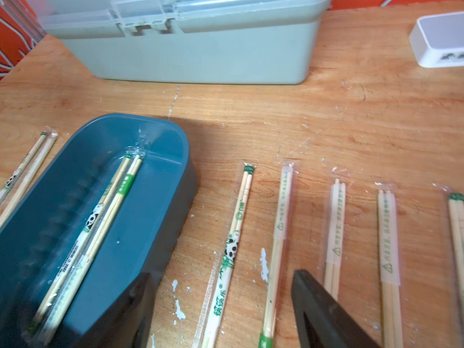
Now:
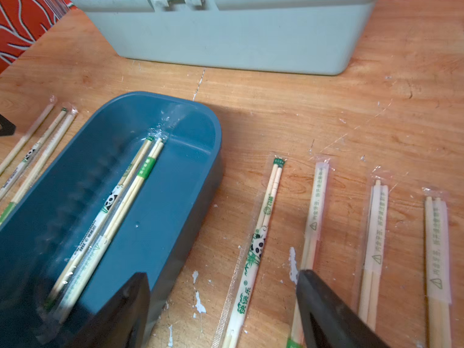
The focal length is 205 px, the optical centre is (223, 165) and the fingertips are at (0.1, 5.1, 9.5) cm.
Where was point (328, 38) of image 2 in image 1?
[284, 52]
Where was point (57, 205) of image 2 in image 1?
[38, 229]
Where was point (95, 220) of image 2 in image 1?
[77, 240]
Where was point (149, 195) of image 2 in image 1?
[129, 211]
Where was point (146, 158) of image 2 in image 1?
[125, 175]
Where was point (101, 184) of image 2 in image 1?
[82, 204]
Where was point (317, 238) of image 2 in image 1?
[284, 237]
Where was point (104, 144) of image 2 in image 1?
[83, 166]
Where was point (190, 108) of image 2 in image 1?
[160, 126]
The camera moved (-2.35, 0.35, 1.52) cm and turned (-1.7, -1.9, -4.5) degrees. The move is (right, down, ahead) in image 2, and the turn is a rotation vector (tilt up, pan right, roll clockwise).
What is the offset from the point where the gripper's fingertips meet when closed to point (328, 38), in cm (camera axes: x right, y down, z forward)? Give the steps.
Same point in image 1: (284, 52)
Lens distortion: small
Corrected for the turn = (284, 52) rotated by (1.7, 1.9, 4.5) degrees = (302, 48)
Parallax in x = 302 − 328 = -26 px
Pixels from centre = 302 − 223 = 79 px
Depth = (focal length × move right − pixels from centre × move ahead) ÷ parallax = (205 × (-2.35) − 79 × 1.52) ÷ (-26) = (-481.75 − 120.08) ÷ (-26) = -601.83 ÷ (-26) = 23.1 cm
Right of the camera ≈ 11.8 cm
Down from the camera ≈ -13.3 cm
Offset = (right, down, depth) − fingertips = (11.8, -13.3, 23.1) − (0.1, 5.1, 9.5) = (11.7, -18.4, 13.6) cm
Between the fingers? no
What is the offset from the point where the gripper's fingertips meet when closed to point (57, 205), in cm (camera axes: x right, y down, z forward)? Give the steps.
Same point in image 1: (38, 229)
Lens distortion: small
Corrected for the turn = (38, 229) rotated by (1.7, 1.9, 4.5) degrees = (47, 207)
Parallax in x = 47 − 57 = -10 px
Pixels from centre = 47 − 223 = -176 px
Depth = (focal length × move right − pixels from centre × move ahead) ÷ parallax = (205 × (-2.35) − (-176) × 1.52) ÷ (-10) = (-481.75 − (-267.52)) ÷ (-10) = -214.23 ÷ (-10) = 21.4 cm
Right of the camera ≈ -17.3 cm
Down from the camera ≈ 3.9 cm
Offset = (right, down, depth) − fingertips = (-17.3, 3.9, 21.4) − (0.1, 5.1, 9.5) = (-17.4, -1.2, 11.9) cm
Between the fingers? no
